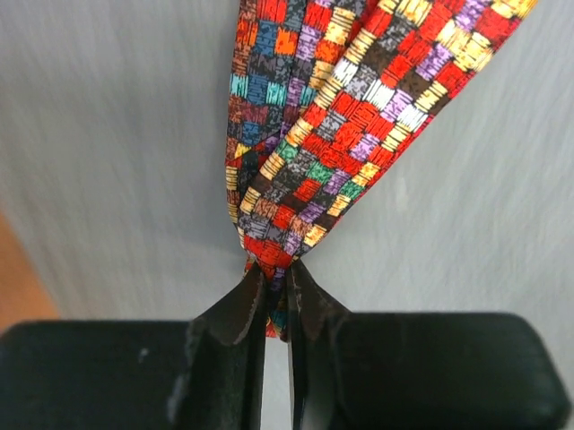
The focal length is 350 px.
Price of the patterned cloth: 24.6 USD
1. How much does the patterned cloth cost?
24.6 USD
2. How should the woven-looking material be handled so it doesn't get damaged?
Hold it gently, without yanking.
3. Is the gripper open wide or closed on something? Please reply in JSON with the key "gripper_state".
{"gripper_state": "closed on something"}
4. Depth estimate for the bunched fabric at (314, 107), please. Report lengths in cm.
10.0
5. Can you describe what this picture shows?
A black two-fingered gripper is pinching a piece of colorful patterned fabric above a blurred grey surface.
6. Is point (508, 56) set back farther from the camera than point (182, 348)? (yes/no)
Yes.
